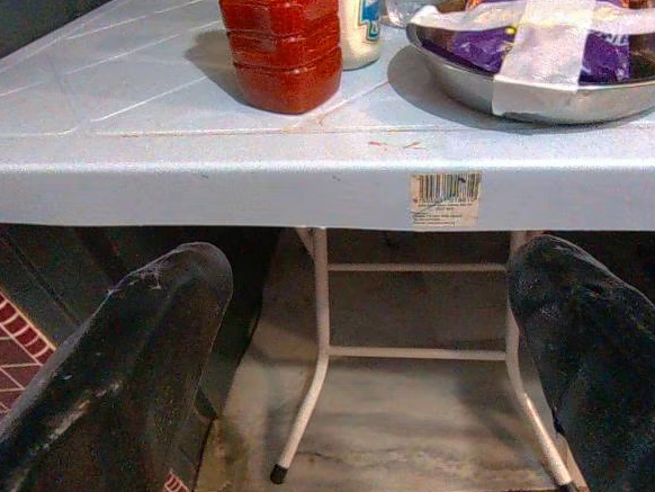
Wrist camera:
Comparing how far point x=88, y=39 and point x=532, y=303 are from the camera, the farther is point x=88, y=39.
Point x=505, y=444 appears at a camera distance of 805 mm.
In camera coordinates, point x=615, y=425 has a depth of 63 mm.
